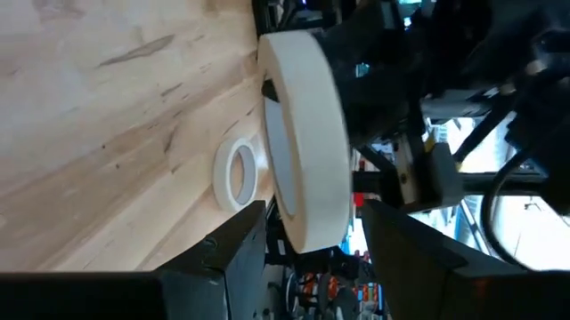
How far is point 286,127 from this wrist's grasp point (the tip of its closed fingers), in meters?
0.034

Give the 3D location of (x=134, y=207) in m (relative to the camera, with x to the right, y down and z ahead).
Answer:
(-0.125, 0.036, 0.234)

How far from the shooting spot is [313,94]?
105mm

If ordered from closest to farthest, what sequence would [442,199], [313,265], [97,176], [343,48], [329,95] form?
[329,95], [442,199], [343,48], [97,176], [313,265]

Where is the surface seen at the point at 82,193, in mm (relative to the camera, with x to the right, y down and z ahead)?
(-137, 20, 191)

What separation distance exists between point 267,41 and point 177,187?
206 millimetres

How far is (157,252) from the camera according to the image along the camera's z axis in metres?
0.259

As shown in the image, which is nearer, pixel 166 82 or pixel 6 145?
pixel 6 145

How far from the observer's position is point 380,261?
0.086 meters

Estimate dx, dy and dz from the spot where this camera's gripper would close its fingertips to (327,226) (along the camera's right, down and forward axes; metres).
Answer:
(0.006, 0.007, 0.007)

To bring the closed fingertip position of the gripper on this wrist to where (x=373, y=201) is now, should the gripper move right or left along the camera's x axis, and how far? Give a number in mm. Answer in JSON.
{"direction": "right", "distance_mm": 19}

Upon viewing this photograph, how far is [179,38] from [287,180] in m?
0.203

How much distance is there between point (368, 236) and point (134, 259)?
0.212 meters

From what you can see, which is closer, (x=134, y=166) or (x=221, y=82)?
(x=134, y=166)

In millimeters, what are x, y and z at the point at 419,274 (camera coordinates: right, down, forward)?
(30, 26, 66)

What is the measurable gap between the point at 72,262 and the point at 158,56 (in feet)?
0.586

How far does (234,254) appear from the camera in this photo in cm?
6.6

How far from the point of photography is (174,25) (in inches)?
10.97

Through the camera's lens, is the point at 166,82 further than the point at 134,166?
Yes

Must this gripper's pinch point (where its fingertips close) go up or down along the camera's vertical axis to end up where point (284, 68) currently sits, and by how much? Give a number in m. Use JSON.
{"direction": "up", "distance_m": 0.055}

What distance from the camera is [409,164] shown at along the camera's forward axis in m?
0.168

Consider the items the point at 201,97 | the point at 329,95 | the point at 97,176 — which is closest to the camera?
the point at 329,95

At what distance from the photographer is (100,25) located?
20.3 cm

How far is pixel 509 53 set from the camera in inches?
5.40

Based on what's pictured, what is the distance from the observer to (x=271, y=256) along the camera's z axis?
69.1 centimetres

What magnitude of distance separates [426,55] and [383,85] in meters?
0.035

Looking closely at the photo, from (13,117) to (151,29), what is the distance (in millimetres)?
136
